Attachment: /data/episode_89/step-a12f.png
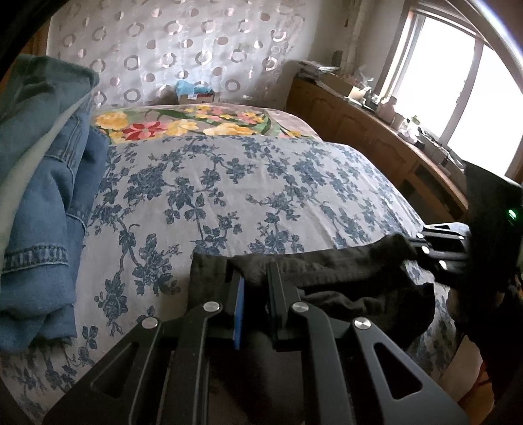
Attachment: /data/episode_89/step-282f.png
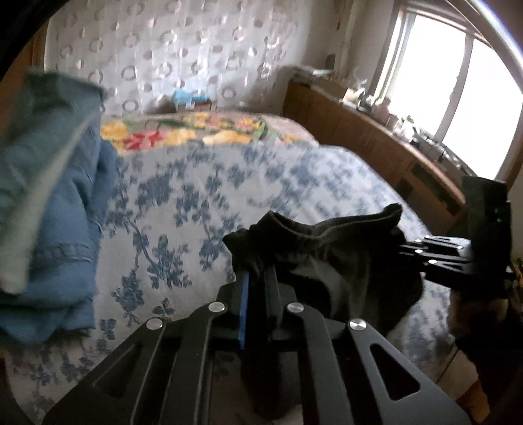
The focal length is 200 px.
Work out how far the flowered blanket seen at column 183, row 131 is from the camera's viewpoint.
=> 91.1 cm
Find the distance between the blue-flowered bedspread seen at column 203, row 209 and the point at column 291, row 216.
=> 10.7 cm
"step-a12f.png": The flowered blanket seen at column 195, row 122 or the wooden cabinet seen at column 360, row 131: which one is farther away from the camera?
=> the wooden cabinet
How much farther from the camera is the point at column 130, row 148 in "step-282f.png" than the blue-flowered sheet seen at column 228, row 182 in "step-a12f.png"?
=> 50.7 cm
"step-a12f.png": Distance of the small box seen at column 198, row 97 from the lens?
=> 137.4 cm
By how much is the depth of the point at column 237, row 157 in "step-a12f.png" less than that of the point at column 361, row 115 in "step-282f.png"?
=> 95.6 cm
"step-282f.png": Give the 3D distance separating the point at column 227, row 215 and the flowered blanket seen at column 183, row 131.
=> 88.2 cm
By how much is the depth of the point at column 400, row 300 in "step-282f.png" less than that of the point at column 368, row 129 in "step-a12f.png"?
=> 102.1 cm
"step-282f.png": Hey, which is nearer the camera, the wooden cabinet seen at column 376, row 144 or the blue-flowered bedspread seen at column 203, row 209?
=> the blue-flowered bedspread
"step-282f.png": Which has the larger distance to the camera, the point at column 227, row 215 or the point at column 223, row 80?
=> the point at column 223, row 80
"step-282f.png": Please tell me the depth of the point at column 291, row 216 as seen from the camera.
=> 25.0 cm
